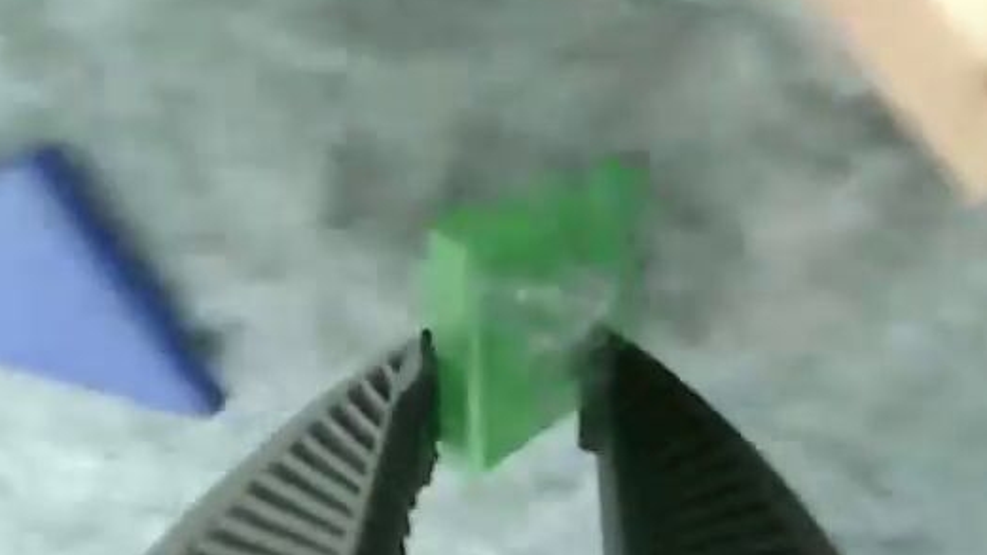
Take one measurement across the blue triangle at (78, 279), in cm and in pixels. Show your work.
Real size ~ 2.8 cm
Edges: (52, 377), (102, 195)
Apparent size = sqrt((102 - 52)**2 + (377 - 195)**2) = 189 px
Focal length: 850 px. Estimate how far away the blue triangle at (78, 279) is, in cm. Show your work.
Distance = focal length * real size / apparent size = 850 * 2.8 / 189 = 12.6 cm
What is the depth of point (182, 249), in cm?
12.8
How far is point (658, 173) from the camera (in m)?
0.12
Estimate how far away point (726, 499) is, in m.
0.09
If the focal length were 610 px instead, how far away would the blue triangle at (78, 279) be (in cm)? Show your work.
Distance = focal length * real size / apparent size = 610 * 2.8 / 189 = 9.0 cm
